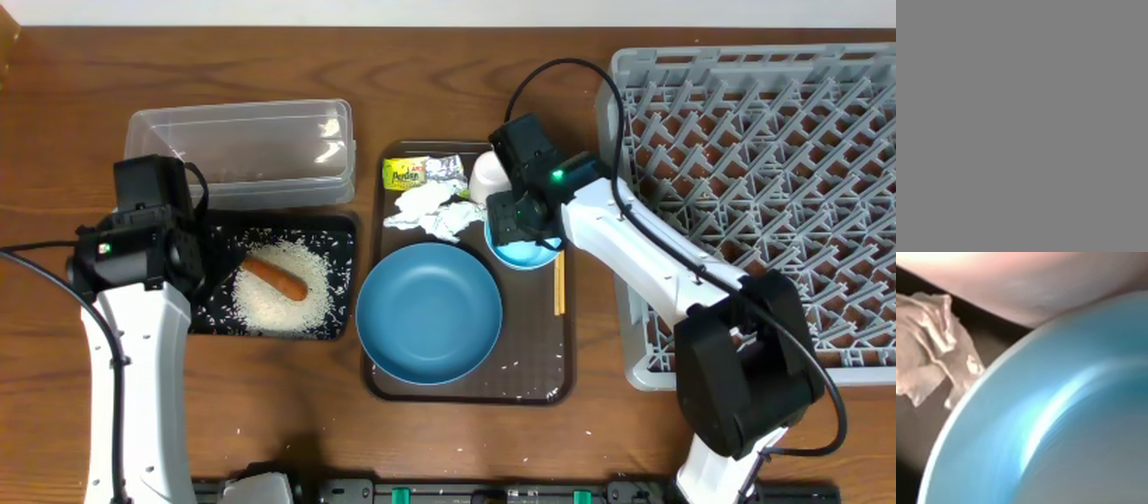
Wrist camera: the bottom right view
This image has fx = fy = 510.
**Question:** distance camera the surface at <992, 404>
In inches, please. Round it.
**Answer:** That's 4 in.

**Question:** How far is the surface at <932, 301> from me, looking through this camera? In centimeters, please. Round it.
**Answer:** I'd estimate 13 cm.

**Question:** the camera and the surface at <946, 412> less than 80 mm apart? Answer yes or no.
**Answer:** no

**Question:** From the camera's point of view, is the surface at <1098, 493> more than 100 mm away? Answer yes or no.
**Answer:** no

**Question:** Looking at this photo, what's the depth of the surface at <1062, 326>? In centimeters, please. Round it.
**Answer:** Estimated at 11 cm.

